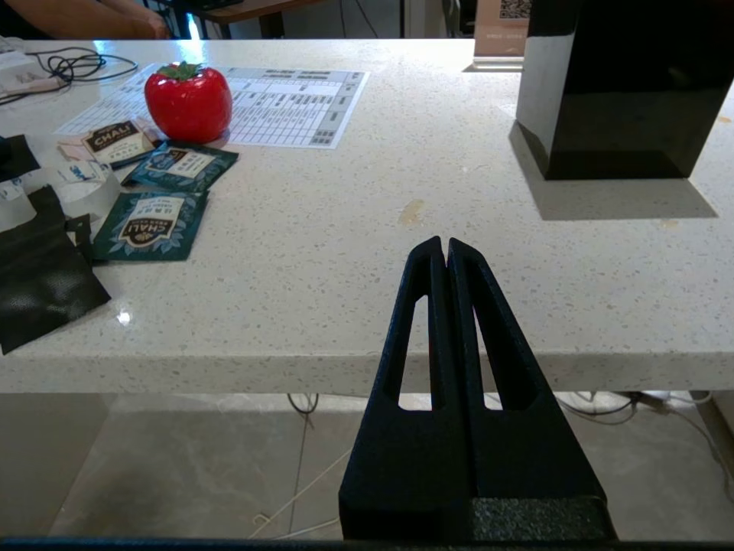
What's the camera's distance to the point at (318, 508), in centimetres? 112 centimetres
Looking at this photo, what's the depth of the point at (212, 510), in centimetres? 114 centimetres
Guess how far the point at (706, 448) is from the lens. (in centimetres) 113 centimetres
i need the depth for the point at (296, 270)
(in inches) 14 inches
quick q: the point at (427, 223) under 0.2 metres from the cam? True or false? false
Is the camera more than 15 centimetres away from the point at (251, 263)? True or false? true
